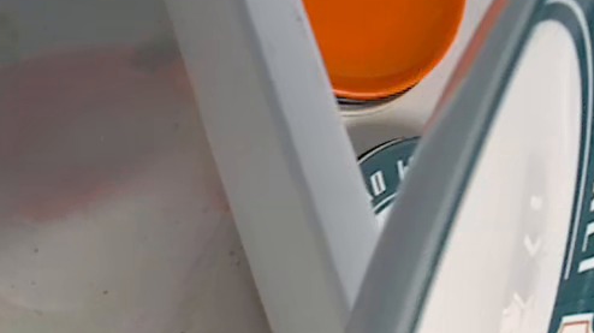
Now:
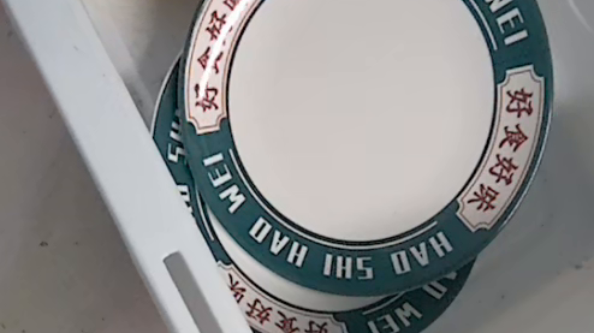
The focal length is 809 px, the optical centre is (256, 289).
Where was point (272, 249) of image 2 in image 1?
out of view
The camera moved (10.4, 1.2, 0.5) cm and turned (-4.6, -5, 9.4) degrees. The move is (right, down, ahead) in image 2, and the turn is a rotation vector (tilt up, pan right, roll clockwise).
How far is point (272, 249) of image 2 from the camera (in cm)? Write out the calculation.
Match in image 1: out of view, so can't triangulate
Depth by eye ≈ 38.8 cm
